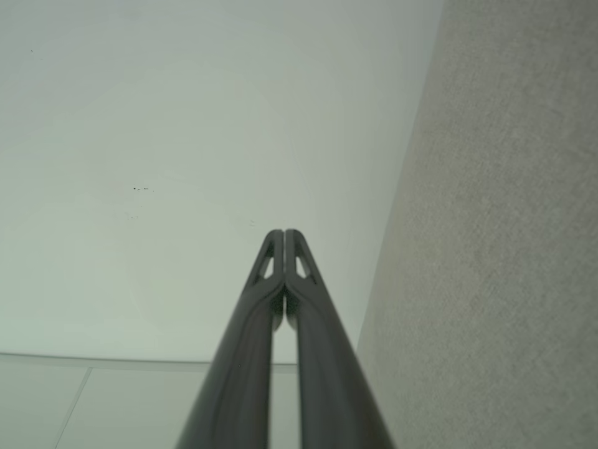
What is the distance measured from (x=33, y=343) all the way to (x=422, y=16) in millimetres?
1214

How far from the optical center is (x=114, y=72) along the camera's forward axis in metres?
0.491

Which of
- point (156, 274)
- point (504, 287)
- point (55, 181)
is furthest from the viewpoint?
point (156, 274)

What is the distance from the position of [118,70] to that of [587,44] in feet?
1.945

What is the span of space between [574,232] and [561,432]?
9.9cm

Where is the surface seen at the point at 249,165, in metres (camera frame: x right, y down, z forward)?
(-0.096, -0.114, 0.580)

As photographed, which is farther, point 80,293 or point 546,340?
point 80,293

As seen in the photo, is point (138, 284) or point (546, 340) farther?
point (138, 284)

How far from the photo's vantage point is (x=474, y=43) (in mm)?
216

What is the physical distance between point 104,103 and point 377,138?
50.3 centimetres

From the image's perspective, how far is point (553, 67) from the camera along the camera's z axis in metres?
0.152

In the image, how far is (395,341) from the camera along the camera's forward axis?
0.370m

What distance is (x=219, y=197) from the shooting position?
60.9cm

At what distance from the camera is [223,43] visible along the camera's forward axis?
19.20 inches

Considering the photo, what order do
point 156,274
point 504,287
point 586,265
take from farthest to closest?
1. point 156,274
2. point 504,287
3. point 586,265

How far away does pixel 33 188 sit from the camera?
1.885ft

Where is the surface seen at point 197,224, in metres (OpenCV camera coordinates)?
(-0.218, 0.000, 0.637)

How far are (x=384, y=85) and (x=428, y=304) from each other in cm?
41.8

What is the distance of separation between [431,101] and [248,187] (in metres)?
0.389

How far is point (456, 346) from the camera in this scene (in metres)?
0.236

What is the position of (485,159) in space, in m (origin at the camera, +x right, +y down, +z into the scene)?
(0.122, -0.042, 0.204)

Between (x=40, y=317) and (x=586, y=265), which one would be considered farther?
(x=40, y=317)

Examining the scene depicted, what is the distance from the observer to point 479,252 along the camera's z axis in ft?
0.687
